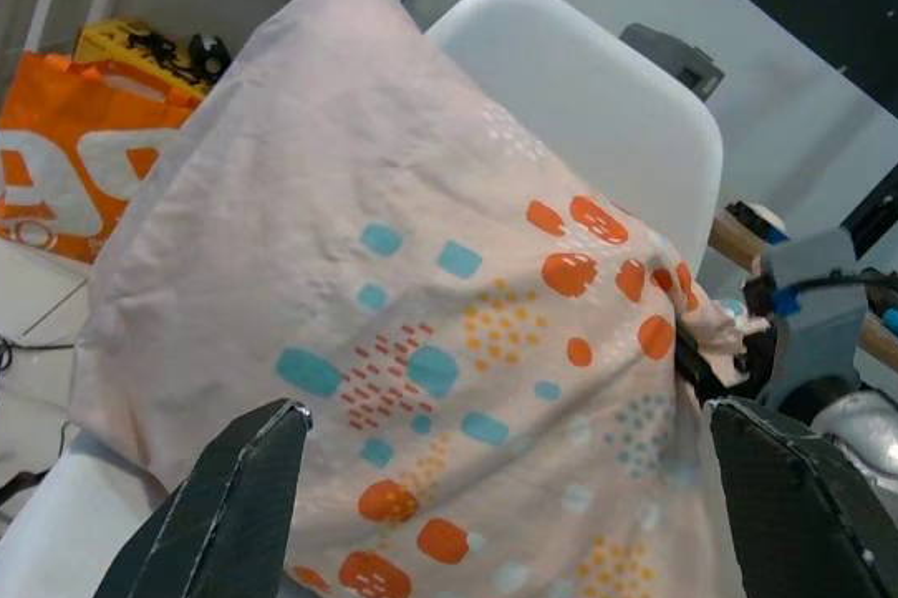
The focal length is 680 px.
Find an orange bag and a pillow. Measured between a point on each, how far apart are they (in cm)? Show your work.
Orange bag: pixel (85, 128), depth ≈ 108.0 cm
Pillow: pixel (350, 241), depth ≈ 39.9 cm
Difference in the image plane ≈ 61.4 cm
Depth difference = 108.0 - 39.9 = 68.1 cm
Total distance = sqrt(difference in the image plane^2 + depth difference^2) = sqrt(61.4^2 + 68.1^2) = 91.7 cm
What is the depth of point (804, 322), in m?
0.399
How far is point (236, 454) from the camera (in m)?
0.089
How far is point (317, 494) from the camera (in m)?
0.406
